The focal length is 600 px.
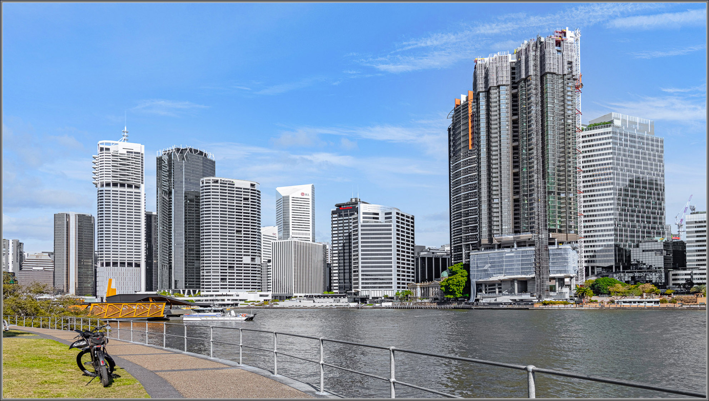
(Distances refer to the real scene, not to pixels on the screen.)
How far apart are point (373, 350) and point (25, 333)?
3035 centimetres

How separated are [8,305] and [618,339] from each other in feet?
217

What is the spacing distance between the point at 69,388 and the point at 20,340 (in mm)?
16199

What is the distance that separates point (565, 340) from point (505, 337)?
7.42m

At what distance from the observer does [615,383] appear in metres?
9.38

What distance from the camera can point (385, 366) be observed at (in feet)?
142

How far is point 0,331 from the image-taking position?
16.0 m

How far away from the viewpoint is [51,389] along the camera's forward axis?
16.8 metres

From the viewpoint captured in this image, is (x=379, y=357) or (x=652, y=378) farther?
(x=379, y=357)

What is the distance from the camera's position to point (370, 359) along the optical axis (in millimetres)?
48188

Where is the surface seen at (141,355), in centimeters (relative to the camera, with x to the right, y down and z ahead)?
(-886, 646, 2505)

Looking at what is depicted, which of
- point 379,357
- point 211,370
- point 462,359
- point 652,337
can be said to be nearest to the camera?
point 462,359

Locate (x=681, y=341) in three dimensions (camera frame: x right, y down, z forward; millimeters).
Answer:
(37178, 16081, 68375)

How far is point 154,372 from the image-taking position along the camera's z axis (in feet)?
63.8

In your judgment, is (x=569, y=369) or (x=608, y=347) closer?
(x=569, y=369)

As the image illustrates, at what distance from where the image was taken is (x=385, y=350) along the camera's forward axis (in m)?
58.0

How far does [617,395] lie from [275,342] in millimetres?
24112

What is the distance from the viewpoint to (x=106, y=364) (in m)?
17.8

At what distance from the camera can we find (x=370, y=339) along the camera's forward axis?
257ft

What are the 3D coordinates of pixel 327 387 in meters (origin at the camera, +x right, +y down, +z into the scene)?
(-1.47, 10.07, 32.41)

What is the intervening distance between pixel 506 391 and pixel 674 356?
29.0m

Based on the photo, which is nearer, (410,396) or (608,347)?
(410,396)

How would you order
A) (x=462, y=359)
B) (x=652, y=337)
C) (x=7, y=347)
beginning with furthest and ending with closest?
(x=652, y=337)
(x=7, y=347)
(x=462, y=359)
